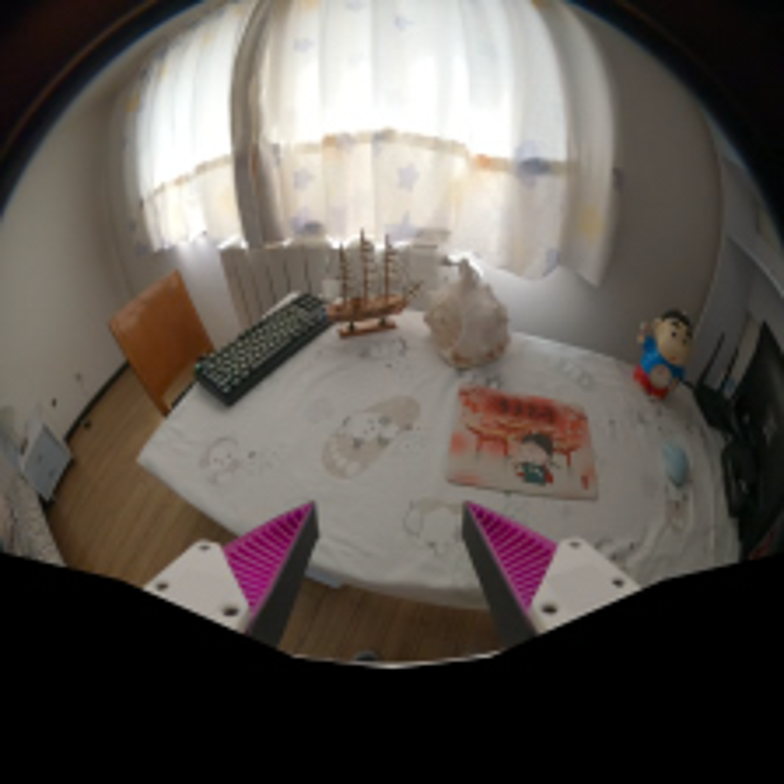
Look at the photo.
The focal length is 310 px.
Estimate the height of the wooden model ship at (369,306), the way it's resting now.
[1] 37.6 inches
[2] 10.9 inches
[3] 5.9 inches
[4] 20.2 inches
[3]
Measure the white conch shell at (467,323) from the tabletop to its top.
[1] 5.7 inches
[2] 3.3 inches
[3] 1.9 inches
[1]
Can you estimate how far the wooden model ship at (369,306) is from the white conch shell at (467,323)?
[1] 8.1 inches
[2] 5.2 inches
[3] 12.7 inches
[1]
